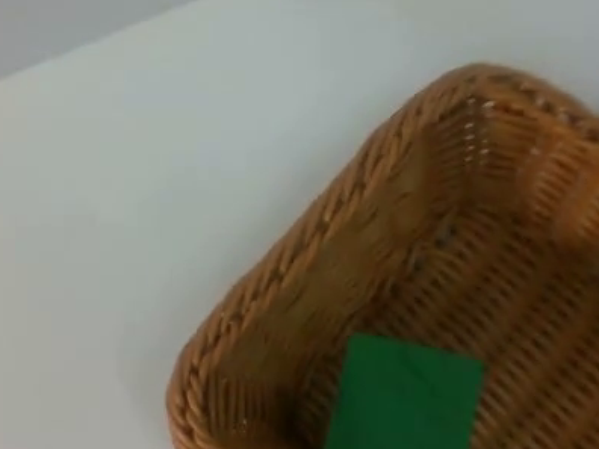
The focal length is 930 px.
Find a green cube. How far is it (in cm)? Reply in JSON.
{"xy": [401, 422], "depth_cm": 32.0}
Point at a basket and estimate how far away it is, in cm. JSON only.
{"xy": [502, 229], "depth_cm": 38.7}
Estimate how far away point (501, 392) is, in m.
0.373
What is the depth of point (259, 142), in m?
0.423
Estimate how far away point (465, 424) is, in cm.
31.9
